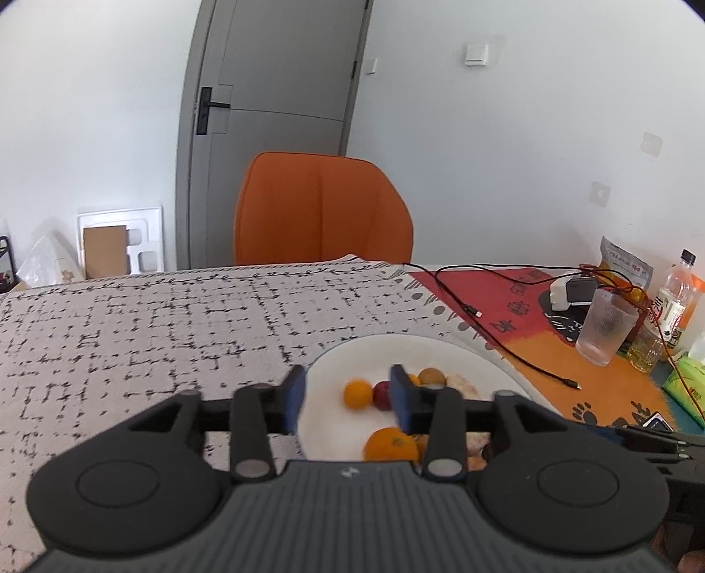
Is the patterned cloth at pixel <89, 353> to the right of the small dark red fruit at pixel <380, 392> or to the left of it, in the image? left
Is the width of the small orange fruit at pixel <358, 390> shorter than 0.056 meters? yes
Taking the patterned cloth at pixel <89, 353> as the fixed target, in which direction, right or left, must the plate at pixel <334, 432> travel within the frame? left
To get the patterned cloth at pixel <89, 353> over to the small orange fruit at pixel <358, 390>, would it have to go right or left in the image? right
